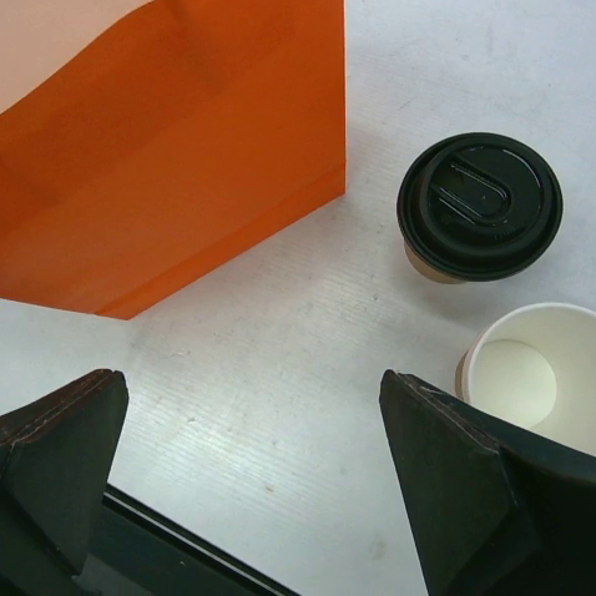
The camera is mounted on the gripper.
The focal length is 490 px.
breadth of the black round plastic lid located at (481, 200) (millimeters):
88
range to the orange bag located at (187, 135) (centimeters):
21.1
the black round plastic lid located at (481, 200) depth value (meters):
0.272
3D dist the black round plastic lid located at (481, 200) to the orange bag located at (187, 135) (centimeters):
16.8
